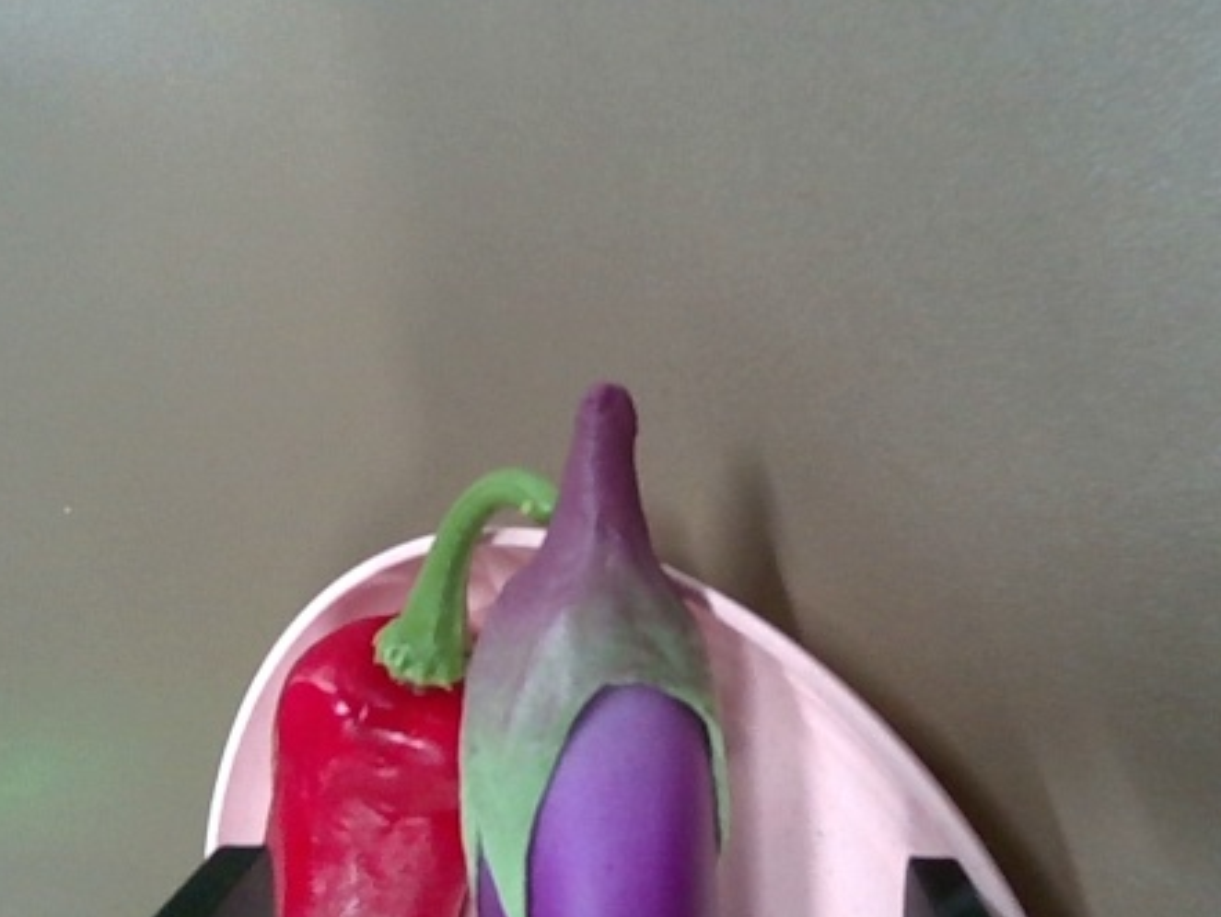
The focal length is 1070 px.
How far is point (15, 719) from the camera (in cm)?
35.0
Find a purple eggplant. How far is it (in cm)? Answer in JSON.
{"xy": [589, 760], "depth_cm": 13.7}
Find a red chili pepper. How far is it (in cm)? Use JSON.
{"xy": [363, 816], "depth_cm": 19.1}
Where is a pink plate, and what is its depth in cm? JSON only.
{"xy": [830, 791], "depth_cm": 17.3}
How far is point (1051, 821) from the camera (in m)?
0.158
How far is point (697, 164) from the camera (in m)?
0.186
